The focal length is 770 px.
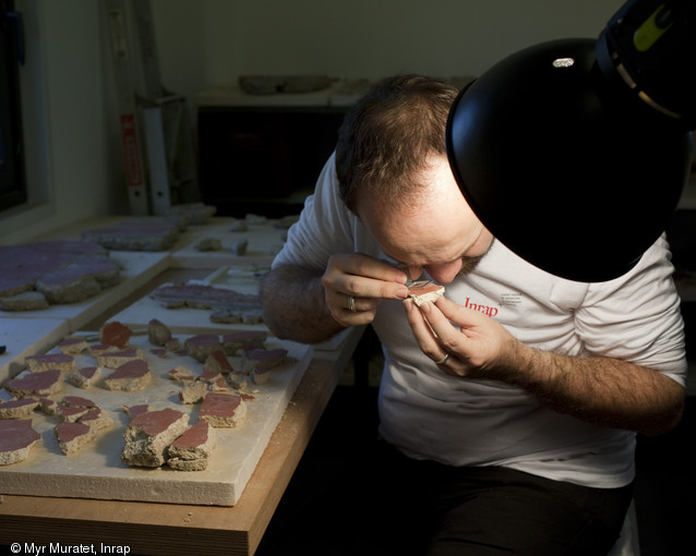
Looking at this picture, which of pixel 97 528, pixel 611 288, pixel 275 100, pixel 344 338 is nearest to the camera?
pixel 97 528

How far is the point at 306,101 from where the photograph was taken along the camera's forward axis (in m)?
3.45

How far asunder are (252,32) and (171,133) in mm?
899

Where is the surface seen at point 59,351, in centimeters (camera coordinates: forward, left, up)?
(175, 65, -17)

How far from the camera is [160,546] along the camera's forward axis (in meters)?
1.18

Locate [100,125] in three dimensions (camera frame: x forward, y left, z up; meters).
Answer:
(3.27, 1.04, 0.64)

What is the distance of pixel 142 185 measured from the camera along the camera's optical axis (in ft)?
10.8

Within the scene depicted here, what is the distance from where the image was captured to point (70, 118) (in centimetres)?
301

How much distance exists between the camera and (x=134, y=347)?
1785mm

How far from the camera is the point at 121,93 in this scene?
3.23m

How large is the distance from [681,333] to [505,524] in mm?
508

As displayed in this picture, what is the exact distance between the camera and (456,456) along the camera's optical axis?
166 cm

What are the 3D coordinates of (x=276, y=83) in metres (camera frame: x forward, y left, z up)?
(3.58, 0.33, 0.90)

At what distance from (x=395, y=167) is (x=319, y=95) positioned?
2344mm

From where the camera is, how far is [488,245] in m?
1.42

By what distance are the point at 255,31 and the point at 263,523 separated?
10.9 feet

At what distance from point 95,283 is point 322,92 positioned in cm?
176

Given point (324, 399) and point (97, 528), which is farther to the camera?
point (324, 399)

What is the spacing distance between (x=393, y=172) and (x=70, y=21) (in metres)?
2.25

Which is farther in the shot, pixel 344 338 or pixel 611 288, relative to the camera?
pixel 344 338

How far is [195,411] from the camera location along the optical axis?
1456 mm

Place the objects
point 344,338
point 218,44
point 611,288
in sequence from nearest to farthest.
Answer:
point 611,288 → point 344,338 → point 218,44

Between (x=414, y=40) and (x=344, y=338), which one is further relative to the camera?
(x=414, y=40)
